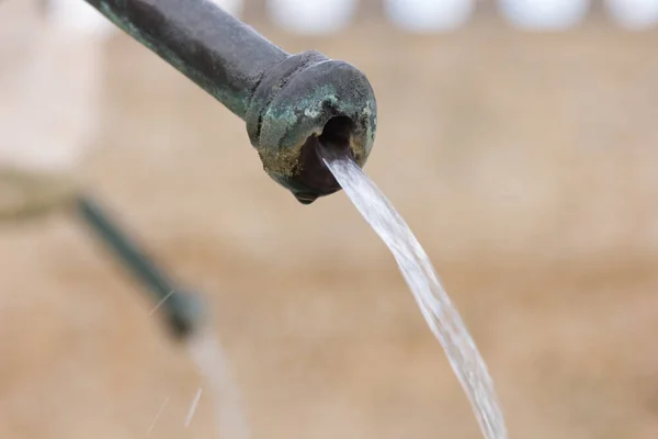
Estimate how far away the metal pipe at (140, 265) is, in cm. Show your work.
Edge pixels: (83, 197), (190, 332)
True size ≈ 12.4 cm
Size in the image = √((190 - 83)² + (332 - 197)²) = 172 px
Focal length ≈ 4020 px
Depth = focal length × true size / size in the image = 4020 × 12.4 / 172 = 289.8 cm
